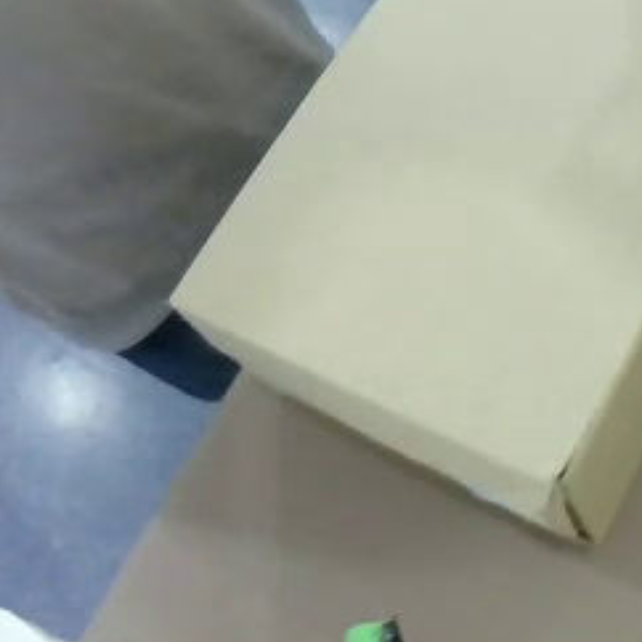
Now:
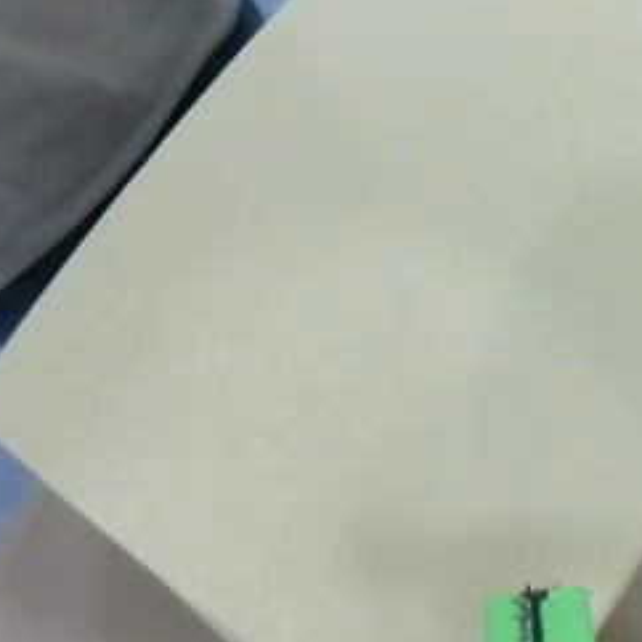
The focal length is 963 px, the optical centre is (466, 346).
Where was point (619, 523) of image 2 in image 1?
[636, 292]
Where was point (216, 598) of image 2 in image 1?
[361, 388]
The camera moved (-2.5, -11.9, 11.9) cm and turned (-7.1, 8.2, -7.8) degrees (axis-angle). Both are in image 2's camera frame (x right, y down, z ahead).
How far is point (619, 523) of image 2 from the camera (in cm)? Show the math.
Match in image 1: (636, 292)
Lens distortion: small
Without the rotation = (636, 292) rotated by (7.1, -8.2, 7.8) degrees = (512, 187)
Disparity in y = 187 - 523 = -336 px
Pixels from centre = 187 - 346 = -159 px
Depth = (focal length * move down - pixels from centre * move ahead) / disparity = (963 * (-11.9) - (-159) * 11.9) / (-336) = (-11459.7 - (-1892.1)) / (-336) = -9567.6 / (-336) = 28.5 cm
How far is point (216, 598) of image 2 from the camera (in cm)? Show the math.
Match in image 1: (361, 388)
Lens distortion: too large to triangulate
Depth ≈ 28.1 cm
